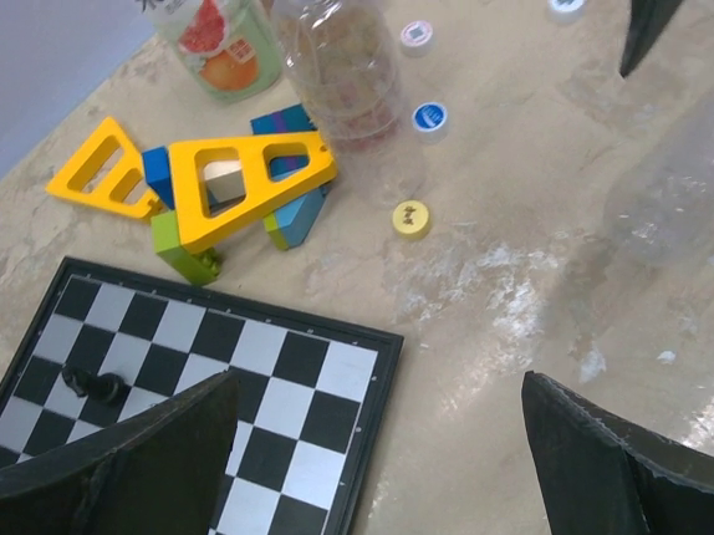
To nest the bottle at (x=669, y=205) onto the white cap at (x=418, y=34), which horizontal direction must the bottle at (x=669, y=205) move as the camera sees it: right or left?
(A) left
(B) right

A

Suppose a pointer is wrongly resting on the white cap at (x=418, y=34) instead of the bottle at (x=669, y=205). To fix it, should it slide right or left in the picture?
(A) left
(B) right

B

